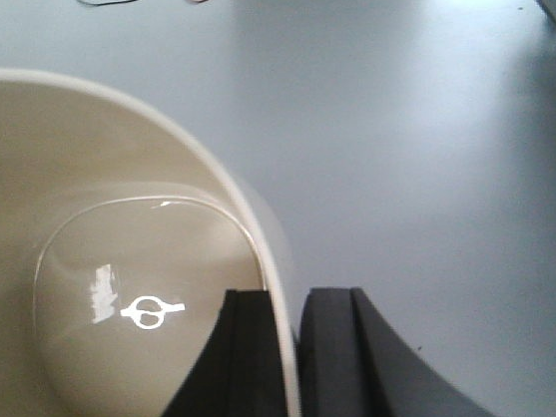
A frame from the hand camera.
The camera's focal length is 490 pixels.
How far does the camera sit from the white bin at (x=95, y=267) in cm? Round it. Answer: 19
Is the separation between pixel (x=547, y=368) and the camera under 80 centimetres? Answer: no
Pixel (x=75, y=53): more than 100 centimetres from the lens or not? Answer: yes
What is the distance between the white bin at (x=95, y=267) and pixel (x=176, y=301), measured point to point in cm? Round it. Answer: 3
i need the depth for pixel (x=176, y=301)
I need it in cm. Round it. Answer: 19
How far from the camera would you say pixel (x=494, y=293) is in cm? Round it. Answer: 113
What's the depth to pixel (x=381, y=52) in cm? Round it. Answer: 171
